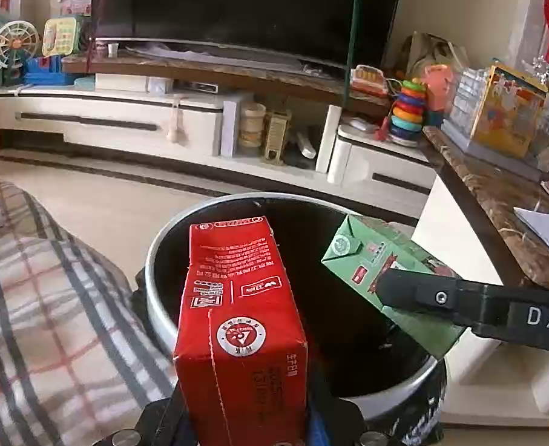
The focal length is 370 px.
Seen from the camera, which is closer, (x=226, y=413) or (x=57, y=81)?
(x=226, y=413)

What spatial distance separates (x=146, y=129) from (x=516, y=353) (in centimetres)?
141.8

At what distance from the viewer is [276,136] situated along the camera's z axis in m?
1.378

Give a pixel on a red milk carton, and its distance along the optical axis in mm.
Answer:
[238, 344], 84 mm

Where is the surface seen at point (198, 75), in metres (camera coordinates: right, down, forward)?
(-0.261, -0.537, 1.259)

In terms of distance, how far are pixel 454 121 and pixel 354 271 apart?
0.901 m

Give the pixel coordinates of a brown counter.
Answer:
[496,193]

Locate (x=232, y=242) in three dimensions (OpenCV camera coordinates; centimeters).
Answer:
(-1.5, 0.7, 13.3)

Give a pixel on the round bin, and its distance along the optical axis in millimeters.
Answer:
(169, 247), 246 millimeters

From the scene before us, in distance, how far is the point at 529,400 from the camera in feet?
2.145

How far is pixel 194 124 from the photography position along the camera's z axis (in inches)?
52.03

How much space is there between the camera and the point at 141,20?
132.9 cm

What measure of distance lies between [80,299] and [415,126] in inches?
48.73

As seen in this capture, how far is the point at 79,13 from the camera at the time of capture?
1394mm

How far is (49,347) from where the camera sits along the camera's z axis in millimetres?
171

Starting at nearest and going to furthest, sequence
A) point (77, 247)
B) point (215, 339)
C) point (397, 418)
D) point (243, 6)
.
point (215, 339) < point (397, 418) < point (77, 247) < point (243, 6)

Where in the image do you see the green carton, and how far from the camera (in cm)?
(361, 255), 18.7 cm

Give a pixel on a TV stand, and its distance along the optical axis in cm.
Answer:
(206, 120), 130.5 cm

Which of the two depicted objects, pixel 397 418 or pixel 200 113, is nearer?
pixel 397 418

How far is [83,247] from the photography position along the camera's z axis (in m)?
0.259

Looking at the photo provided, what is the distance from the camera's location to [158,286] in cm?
20.5

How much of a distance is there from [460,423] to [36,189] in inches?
61.90
